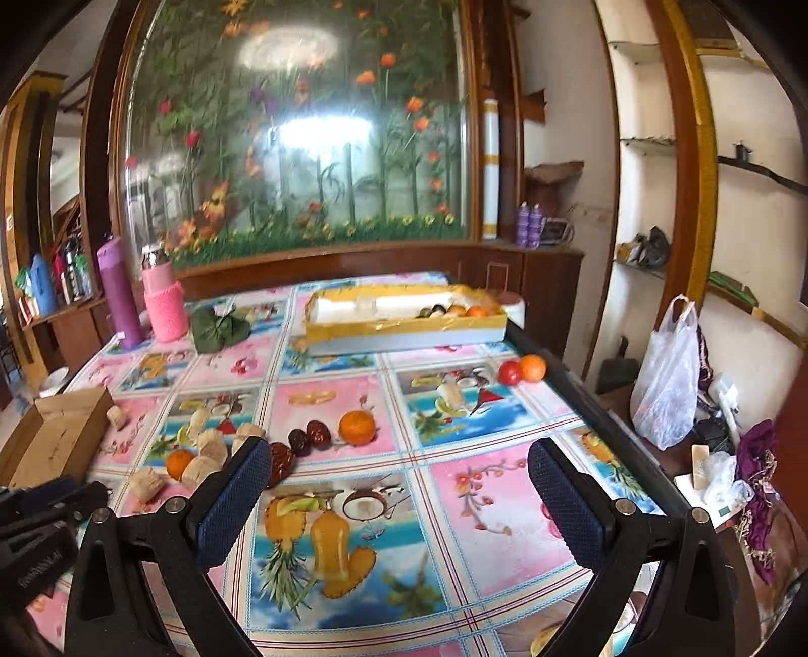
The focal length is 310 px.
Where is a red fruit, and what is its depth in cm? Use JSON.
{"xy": [509, 375], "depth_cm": 34.3}
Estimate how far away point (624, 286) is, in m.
1.049
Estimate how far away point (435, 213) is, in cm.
140.6
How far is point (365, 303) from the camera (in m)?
0.537
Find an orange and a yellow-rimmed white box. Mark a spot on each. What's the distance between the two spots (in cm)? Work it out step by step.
Orange: at (357, 425), depth ≈ 26.7 cm
Yellow-rimmed white box: at (385, 309), depth ≈ 55.9 cm
Offset across the image ≈ 14.0 cm
Depth offset = 55.9 - 26.7 = 29.2 cm
Distance = sqrt(offset across the image^2 + depth offset^2) = sqrt(14.0^2 + 29.2^2) = 32.4 cm
